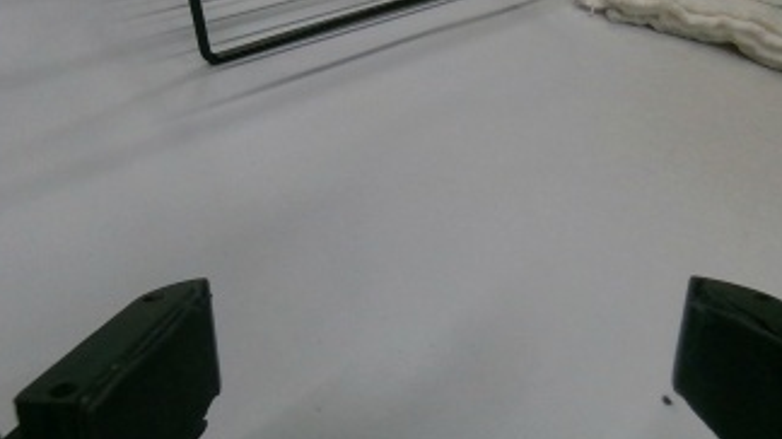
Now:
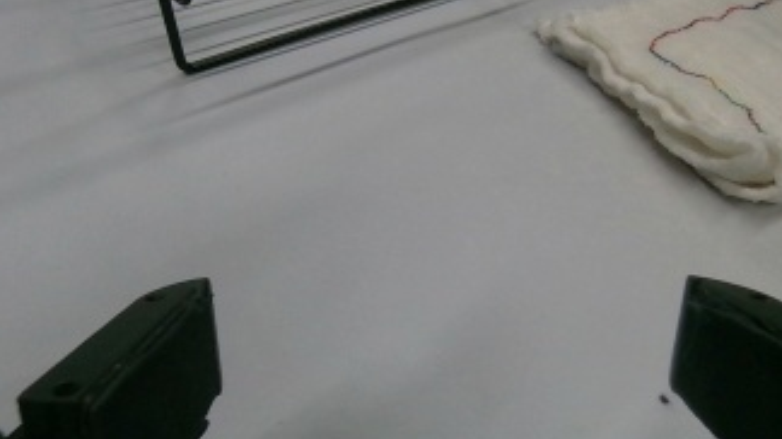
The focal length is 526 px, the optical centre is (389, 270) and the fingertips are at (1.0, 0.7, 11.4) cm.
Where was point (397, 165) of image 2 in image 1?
[423, 156]
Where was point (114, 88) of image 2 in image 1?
[138, 78]
